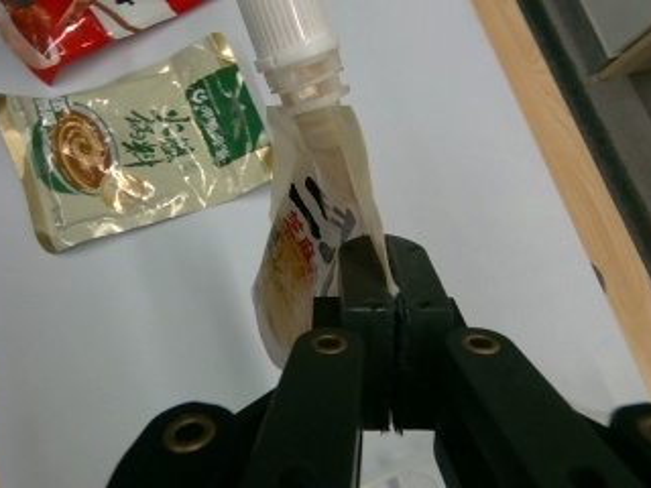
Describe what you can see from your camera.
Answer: Your black gripper is holding a soft pouch with a ribbed white cap above a pale table. To the left lies a shiny gold packet with a green panel and a picture of a swirled brown food, and part of a red packet shows at the top left. A wooden strip runs along the table's edge on the right, with a darker area beyond it.
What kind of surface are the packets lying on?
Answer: A smooth, pale tabletop.
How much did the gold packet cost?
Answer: I can't tell its price from this photo.
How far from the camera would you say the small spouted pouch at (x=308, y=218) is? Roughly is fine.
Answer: 12 cm
